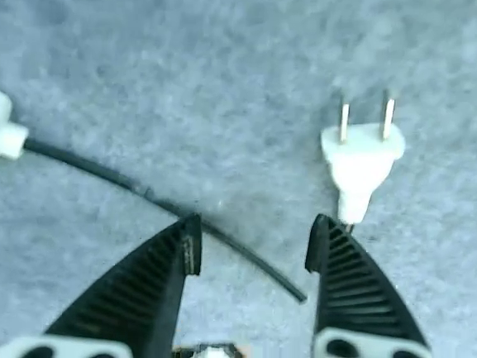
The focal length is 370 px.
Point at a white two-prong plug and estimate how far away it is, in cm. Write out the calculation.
Pixel: (361, 158)
Endpoints: (329, 168), (404, 150)
Apparent span = √((404 - 329)² + (168 - 150)²) = 77 px
Actual span ≈ 2.4 cm
Distance = focal length · actual span / apparent span = 370 · 2.4 / 77 = 11.5 cm
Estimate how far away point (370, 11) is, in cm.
9.9
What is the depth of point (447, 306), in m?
0.18
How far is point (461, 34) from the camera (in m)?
0.10
